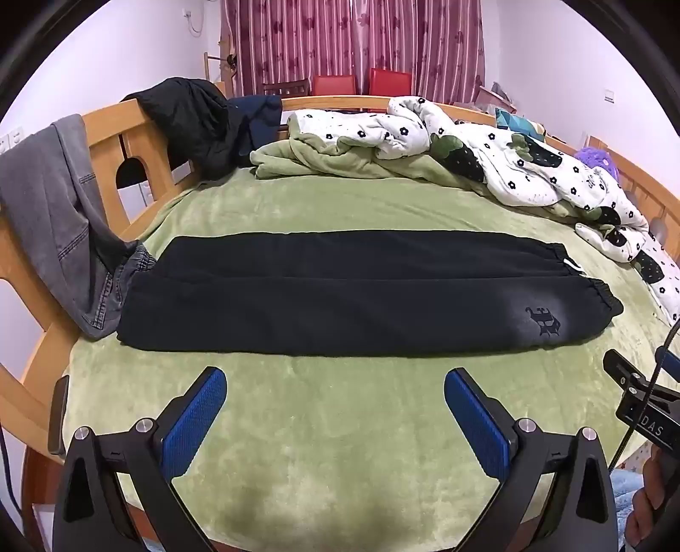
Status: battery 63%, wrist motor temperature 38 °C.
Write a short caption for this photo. Black grippers with blue pads face dark pants spread across a green-covered bed.
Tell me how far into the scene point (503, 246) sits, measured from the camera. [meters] 0.47m
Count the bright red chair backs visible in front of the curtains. Two
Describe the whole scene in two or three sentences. A pair of black pants is laid out flat on a bed with a light green cover, and black grippers with blue pads reach in from the bottom of the view. A patterned white and green blanket is bunched up at the far side, and dark and grey clothes hang over the wooden bed frame. Behind the bed are pinkish-red patterned curtains and white walls.
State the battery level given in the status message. 63%
